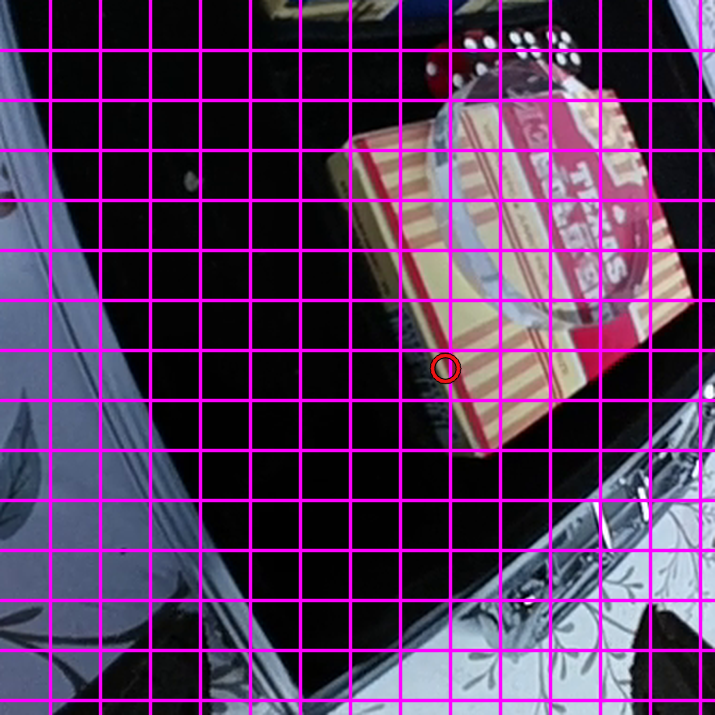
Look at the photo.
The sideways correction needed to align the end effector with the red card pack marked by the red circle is 0.005m to the right.
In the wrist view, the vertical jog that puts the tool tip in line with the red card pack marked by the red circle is 0.029m up.
